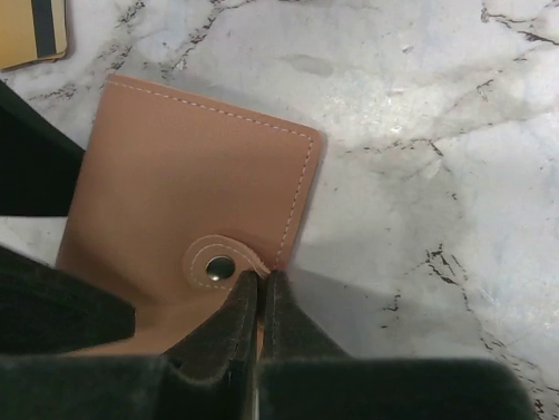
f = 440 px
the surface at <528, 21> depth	12 centimeters
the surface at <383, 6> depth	14 centimeters
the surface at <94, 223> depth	15 centimeters
